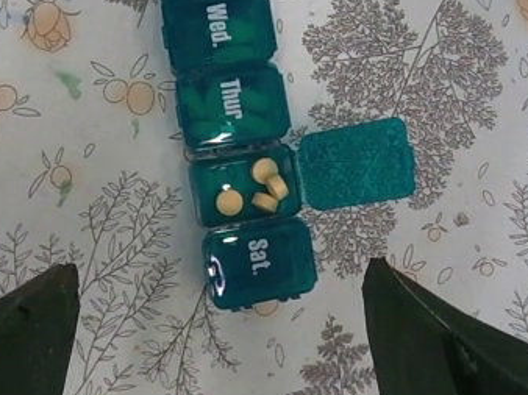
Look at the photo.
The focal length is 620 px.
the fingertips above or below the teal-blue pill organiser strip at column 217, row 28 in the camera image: below
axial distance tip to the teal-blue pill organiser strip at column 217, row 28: 107 mm
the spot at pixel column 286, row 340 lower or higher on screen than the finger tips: lower
